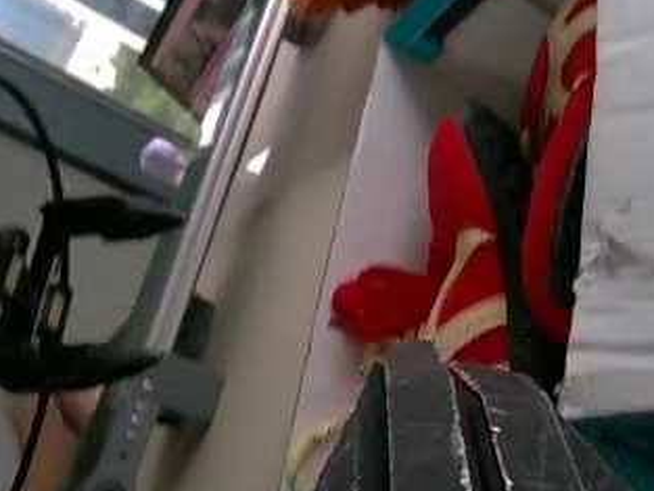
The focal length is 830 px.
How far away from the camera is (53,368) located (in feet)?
1.412

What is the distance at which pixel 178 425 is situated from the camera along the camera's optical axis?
2.462 feet

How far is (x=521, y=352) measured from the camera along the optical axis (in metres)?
0.194

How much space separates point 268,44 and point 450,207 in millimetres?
509

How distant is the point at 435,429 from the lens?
7.3 cm

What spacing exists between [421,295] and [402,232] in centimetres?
4.1

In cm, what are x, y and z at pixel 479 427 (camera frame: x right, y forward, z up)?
(1.5, 7.6, -1.7)

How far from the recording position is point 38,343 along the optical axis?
0.433 m

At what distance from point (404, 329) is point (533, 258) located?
0.316 feet

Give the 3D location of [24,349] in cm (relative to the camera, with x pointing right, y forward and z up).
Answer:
(-15.3, 42.7, -5.4)

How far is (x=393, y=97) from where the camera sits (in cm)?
34.0

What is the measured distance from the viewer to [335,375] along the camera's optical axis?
0.993ft

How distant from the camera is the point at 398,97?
1.115 ft

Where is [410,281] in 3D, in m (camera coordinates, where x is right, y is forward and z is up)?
(0.030, 0.290, -0.013)

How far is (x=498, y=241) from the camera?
22.9 cm
